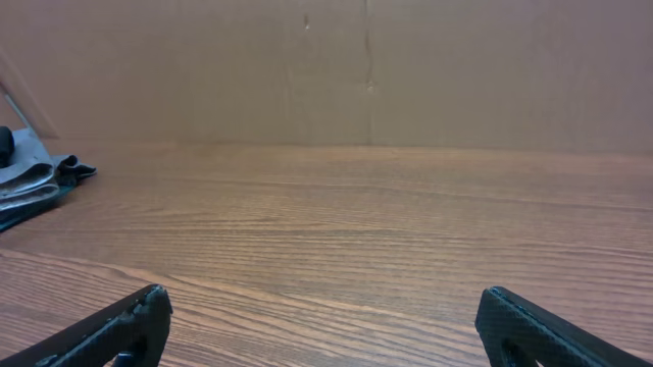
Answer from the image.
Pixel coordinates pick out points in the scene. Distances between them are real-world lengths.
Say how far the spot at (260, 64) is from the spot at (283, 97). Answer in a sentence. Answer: As the crow flies, the spot at (260, 64) to the spot at (283, 97) is 0.071 m.
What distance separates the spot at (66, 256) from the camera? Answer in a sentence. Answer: The distance between the lens and the spot at (66, 256) is 0.420 m.
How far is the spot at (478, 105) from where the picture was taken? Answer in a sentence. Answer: Looking through the camera, the spot at (478, 105) is about 0.547 m away.
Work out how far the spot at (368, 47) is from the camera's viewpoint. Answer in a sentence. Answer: In camera coordinates, the spot at (368, 47) has a depth of 0.547 m.
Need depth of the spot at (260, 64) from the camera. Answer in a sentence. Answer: Along the camera's viewing axis, the spot at (260, 64) is 0.611 m out.
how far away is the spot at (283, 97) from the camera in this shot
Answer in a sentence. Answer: The range from the camera to the spot at (283, 97) is 0.632 m.
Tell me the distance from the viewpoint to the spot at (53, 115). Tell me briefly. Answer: The depth of the spot at (53, 115) is 0.824 m.
